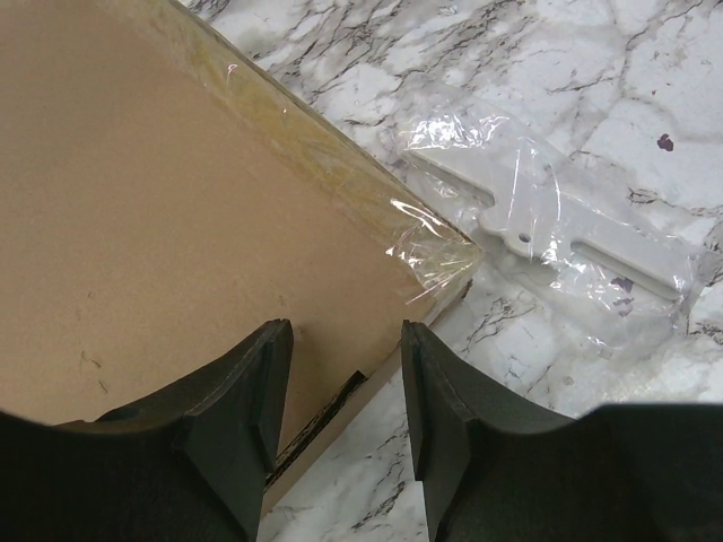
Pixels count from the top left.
Q: how much distance between gripper fingers and the cardboard at (x=179, y=213)
A: The Euclidean distance from the gripper fingertips to the cardboard at (x=179, y=213) is 85mm.
